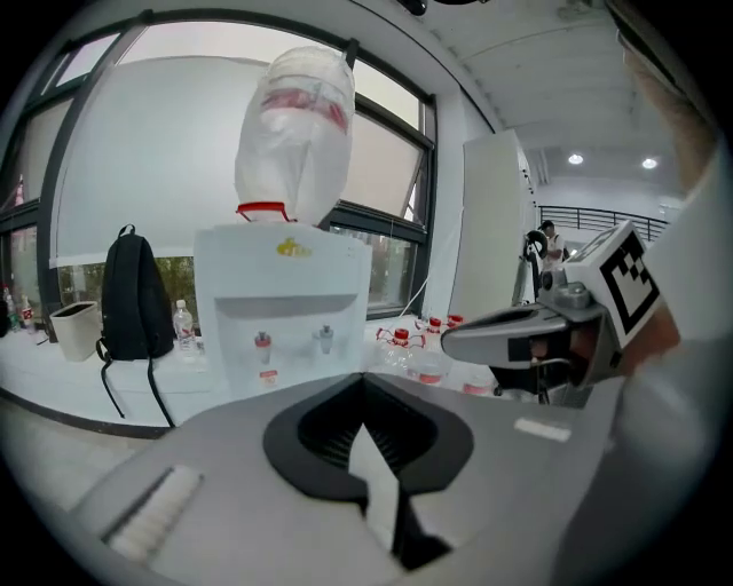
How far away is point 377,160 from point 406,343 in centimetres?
122.7

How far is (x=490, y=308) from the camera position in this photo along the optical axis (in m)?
0.988

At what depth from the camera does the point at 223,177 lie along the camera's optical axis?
2.000ft

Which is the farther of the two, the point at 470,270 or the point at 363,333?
the point at 470,270

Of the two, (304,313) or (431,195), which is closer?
(304,313)

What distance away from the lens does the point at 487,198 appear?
95.6cm

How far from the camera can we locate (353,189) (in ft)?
3.336

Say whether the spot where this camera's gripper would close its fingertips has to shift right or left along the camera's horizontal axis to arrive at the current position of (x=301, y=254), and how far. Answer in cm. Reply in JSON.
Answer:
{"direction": "left", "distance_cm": 10.6}

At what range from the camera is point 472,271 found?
3.578ft

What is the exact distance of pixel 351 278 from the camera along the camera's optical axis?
0.319 m

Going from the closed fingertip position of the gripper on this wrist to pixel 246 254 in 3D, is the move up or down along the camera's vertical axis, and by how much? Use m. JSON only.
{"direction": "up", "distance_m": 0.105}

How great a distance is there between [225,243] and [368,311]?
1.099 m

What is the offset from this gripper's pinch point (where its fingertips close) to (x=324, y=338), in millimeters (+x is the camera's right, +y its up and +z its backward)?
(-79, -30, -189)

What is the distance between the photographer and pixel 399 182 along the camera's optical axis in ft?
4.054

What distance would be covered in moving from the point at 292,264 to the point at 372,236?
1.035m

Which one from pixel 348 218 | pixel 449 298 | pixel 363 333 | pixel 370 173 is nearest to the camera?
pixel 363 333

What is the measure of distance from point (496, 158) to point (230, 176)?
162.1 centimetres

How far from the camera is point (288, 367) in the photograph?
320 millimetres

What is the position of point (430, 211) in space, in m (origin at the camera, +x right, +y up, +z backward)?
(0.551, 0.676, -1.328)

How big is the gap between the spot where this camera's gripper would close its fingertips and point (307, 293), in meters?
0.202

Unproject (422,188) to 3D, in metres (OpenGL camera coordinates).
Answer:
(0.500, 0.898, -1.335)

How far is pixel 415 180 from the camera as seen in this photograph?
132.4cm

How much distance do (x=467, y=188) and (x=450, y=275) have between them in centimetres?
67.5

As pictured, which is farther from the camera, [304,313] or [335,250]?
[304,313]

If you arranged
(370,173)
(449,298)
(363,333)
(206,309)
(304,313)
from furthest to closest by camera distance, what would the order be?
(449,298) → (370,173) → (363,333) → (304,313) → (206,309)

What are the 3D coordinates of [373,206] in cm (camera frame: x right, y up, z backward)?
(6.7, 60.0, -114.8)

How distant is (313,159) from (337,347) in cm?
38.4
